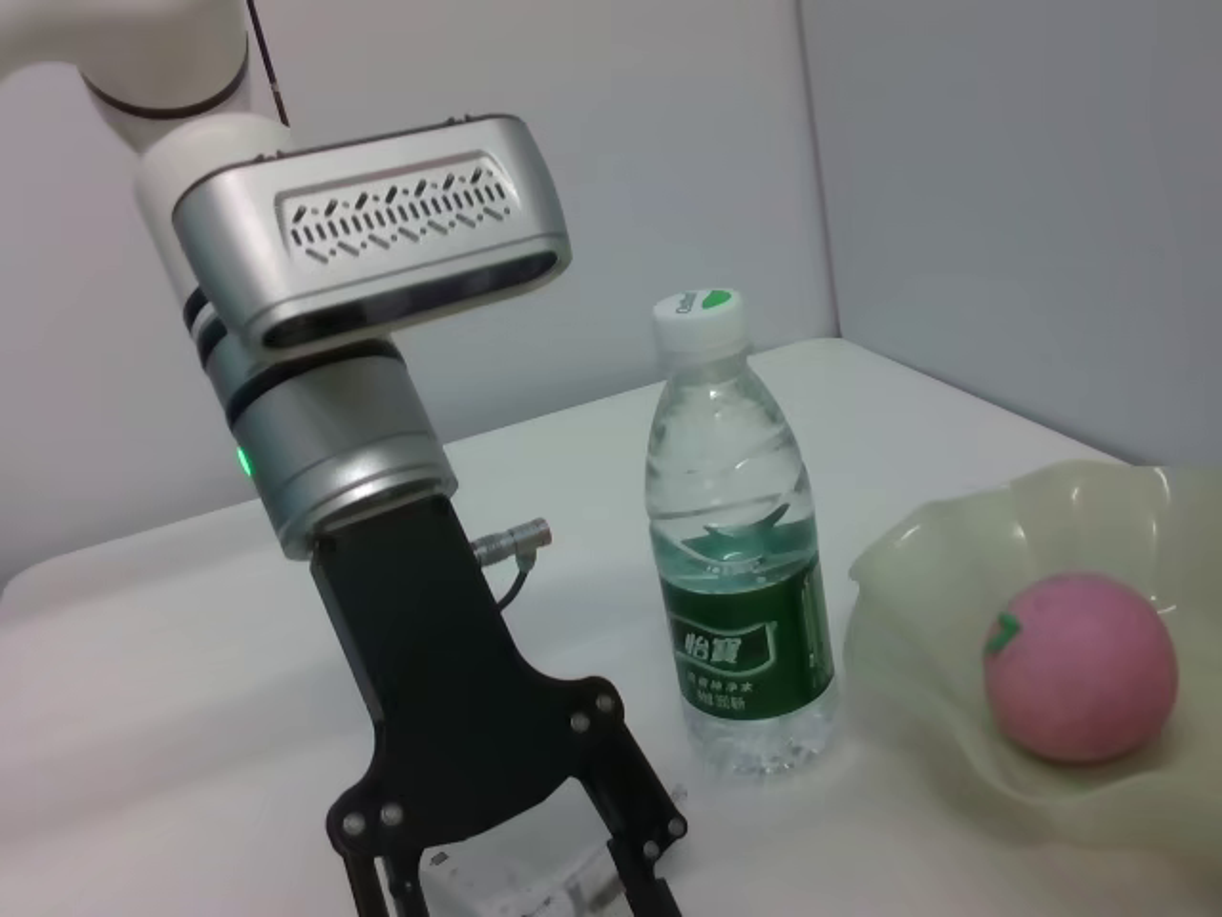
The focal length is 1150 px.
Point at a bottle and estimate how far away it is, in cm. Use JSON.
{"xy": [728, 486], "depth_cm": 39.0}
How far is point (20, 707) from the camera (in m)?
0.578
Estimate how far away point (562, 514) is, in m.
0.673
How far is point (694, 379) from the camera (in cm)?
38.5
